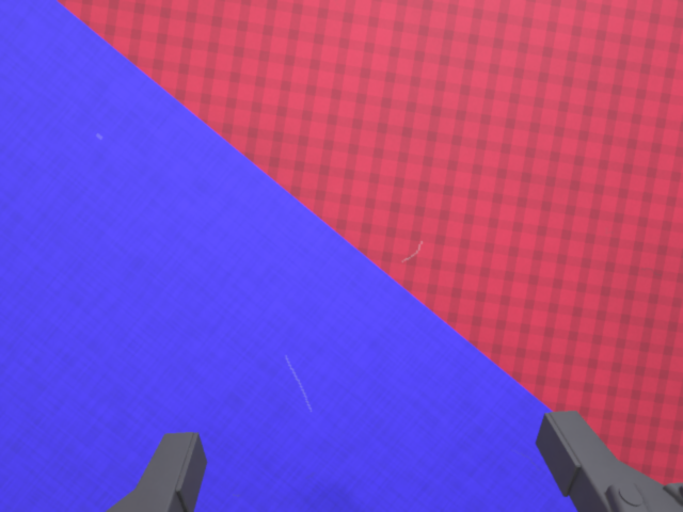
| remaining TCP advance to point (46, 364) | 3.6 centimetres |
| remaining TCP advance to point (156, 108) | 7.6 centimetres |
| remaining TCP advance to point (28, 58) | 8.5 centimetres |
| point (156, 108) L/R of the gripper | Left |
| shift to point the gripper at point (28, 58) | Left: 11.8 centimetres, then up: 9.9 centimetres |
